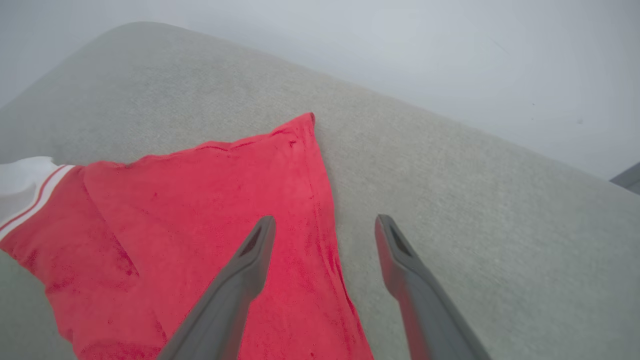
Going by depth from the camera, is the surface at [533, 70] the nearer one relative to the surface at [565, 285]? True or false?
Answer:
false
For this image, is the camera closer to the surface at [173, 250] or not, when compared with the surface at [290, 119]? True or false?
Answer:
true
How distant is the surface at [173, 250] from the surface at [565, 139]?
Answer:
approximately 57.0 centimeters
Tell me if the surface at [565, 139] is nearer to the camera than 30 centimeters. True or false?
Answer:
false
From this vantage point, how far off is the surface at [388, 24]?
Answer:
approximately 39.8 centimeters
How much is the distance from the surface at [565, 285] to the surface at [215, 14]?
Answer:
approximately 76.4 centimeters
